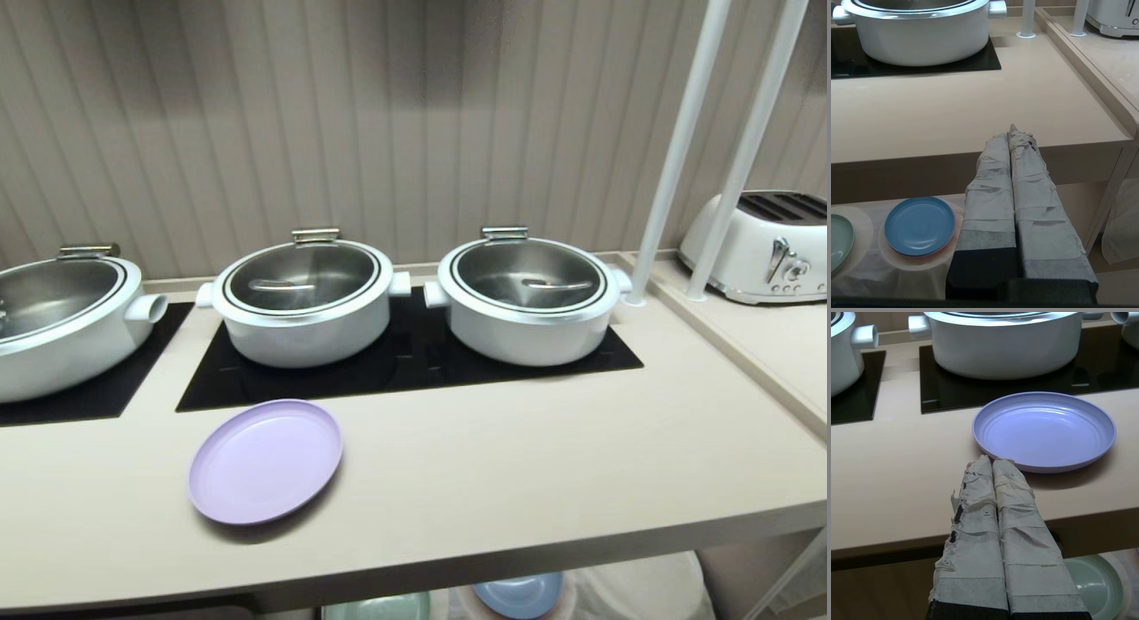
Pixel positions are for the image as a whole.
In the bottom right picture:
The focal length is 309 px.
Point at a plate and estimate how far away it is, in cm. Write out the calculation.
Position in the image: (1044, 429)
Opposite edges: (972, 432), (1116, 432)
Size in the image = 1116 - 972 = 144 px
True size ≈ 19.5 cm
Depth = focal length · true size / size in the image = 309 · 19.5 / 144 = 41.8 cm
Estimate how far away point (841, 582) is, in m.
0.371
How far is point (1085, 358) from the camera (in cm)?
66.8
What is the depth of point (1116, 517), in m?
0.355
